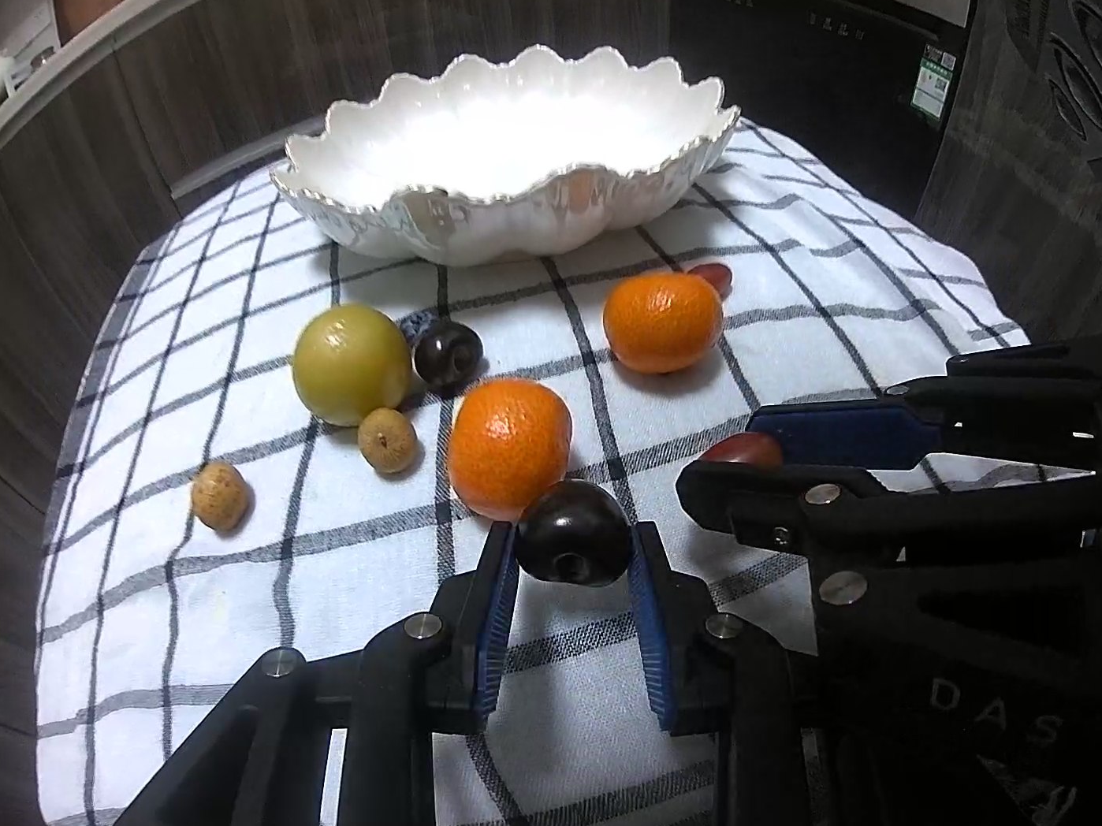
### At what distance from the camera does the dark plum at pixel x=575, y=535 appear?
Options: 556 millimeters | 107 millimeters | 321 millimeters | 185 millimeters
107 millimeters

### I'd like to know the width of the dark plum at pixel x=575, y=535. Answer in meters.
0.027 meters

